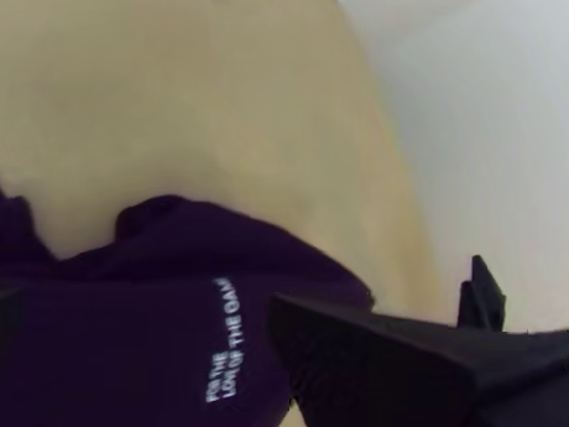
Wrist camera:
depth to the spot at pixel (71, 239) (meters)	0.288
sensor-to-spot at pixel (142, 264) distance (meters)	0.293
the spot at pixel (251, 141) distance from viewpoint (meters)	0.448
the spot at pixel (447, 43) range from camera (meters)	1.657
